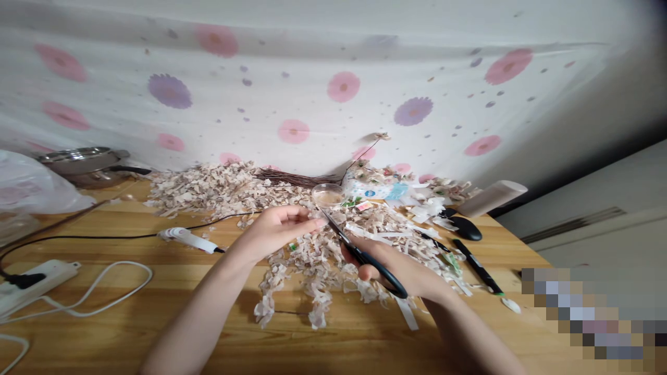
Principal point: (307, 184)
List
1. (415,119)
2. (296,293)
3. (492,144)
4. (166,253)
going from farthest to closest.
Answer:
(492,144) > (415,119) > (166,253) > (296,293)

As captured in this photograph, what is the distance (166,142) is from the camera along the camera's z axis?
1.683 ft

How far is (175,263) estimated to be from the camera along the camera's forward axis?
346 millimetres

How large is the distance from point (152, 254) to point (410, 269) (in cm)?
49.6

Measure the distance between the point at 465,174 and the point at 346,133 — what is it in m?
0.537

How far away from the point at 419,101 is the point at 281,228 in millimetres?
521

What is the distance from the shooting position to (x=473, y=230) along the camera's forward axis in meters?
0.478

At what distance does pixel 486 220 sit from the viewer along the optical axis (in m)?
0.548

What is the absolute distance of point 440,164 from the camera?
599 mm

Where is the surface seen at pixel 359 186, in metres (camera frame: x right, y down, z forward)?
(0.167, 0.009, 0.525)

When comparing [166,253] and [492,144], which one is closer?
[166,253]

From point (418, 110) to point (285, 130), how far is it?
0.364m

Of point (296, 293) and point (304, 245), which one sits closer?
point (296, 293)

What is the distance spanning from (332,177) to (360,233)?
298 mm

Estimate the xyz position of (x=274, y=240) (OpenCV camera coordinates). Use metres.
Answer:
(-0.034, 0.079, 0.176)

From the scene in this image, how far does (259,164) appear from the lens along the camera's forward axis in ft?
1.903

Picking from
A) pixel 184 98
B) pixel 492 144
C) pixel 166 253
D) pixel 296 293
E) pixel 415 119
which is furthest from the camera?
pixel 492 144

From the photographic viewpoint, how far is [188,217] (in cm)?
45.1

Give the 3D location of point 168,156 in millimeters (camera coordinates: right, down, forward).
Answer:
(-476, -126, 567)

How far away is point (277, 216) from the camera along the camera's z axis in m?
0.206

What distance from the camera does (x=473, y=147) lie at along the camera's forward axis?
0.534 m

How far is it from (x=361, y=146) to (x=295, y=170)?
251 millimetres

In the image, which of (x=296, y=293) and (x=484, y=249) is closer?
(x=296, y=293)
